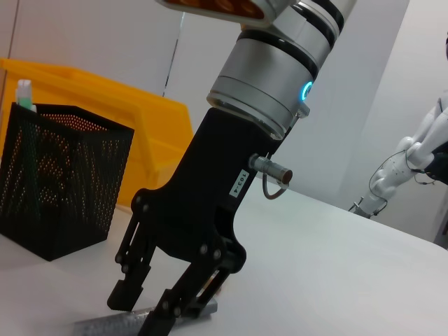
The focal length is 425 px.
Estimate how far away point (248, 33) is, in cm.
25.5
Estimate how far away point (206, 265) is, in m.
0.246
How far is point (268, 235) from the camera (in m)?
0.544
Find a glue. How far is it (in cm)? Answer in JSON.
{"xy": [24, 95], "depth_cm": 33.8}
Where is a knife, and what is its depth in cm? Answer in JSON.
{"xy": [106, 326], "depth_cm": 26.7}
